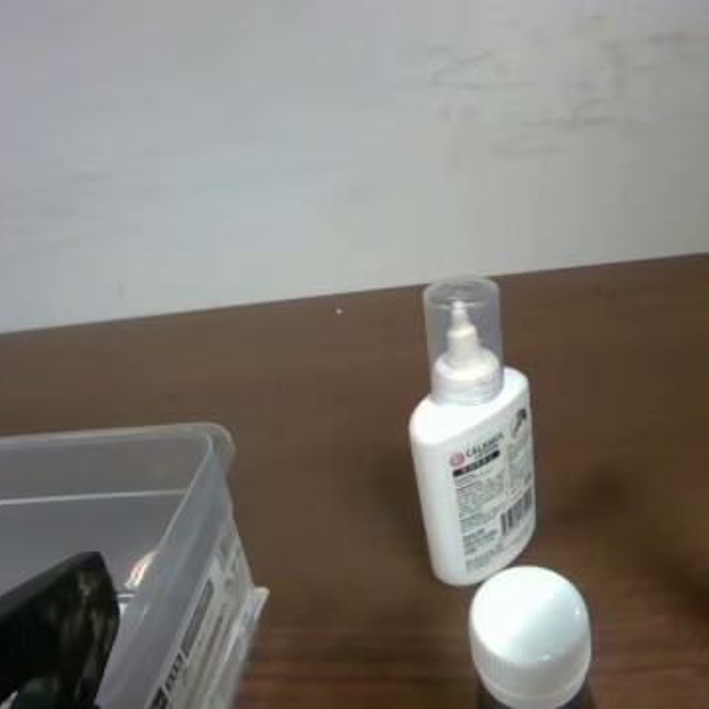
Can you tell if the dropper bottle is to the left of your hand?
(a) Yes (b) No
b
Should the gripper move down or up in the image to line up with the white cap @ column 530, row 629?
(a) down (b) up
a
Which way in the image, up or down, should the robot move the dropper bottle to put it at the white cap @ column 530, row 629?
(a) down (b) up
a
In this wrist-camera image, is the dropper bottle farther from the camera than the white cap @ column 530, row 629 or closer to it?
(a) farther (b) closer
a
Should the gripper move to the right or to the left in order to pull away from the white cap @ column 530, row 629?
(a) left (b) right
a
